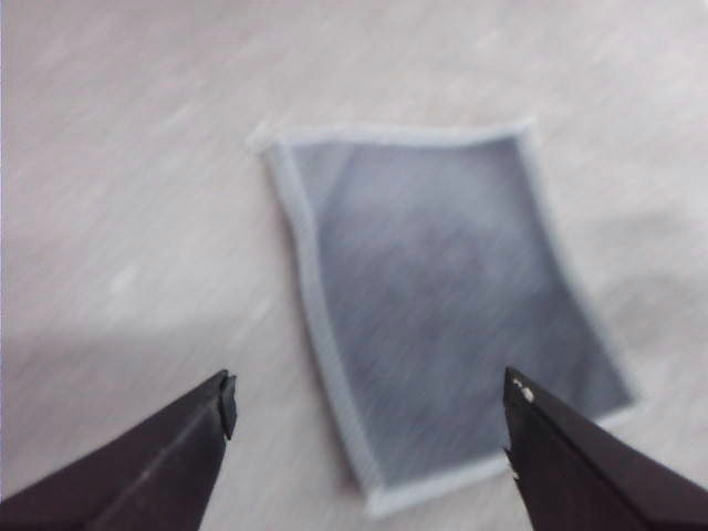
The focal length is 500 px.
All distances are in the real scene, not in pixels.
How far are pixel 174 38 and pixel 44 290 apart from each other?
0.209 meters

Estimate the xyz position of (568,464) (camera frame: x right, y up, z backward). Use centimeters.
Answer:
(3.6, -3.5, -9.0)

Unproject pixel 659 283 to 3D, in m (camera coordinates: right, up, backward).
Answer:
(0.276, -0.018, -0.478)

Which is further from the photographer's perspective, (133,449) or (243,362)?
(243,362)

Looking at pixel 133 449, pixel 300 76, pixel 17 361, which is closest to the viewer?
pixel 133 449

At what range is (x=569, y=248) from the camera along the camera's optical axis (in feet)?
1.460

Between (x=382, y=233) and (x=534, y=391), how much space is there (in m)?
0.260

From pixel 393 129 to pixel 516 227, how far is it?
0.132 m

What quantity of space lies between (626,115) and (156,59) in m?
0.513

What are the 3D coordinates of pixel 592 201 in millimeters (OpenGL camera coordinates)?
(218, 61, -490)

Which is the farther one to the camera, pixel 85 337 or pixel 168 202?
pixel 168 202

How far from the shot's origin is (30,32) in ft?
1.052

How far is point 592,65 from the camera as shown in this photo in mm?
612

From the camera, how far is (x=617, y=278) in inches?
17.91

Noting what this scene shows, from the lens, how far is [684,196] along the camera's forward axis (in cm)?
56.8

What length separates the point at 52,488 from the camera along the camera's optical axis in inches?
2.90

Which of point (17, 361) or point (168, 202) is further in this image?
point (168, 202)

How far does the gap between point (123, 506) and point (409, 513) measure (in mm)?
239

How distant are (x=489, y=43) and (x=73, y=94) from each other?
40.4 centimetres

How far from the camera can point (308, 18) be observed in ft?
1.430

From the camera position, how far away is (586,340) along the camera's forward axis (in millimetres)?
402

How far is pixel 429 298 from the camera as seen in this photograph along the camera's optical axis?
1.160ft

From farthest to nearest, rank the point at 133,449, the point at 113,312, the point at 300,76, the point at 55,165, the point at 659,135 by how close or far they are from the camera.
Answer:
the point at 659,135
the point at 300,76
the point at 55,165
the point at 113,312
the point at 133,449
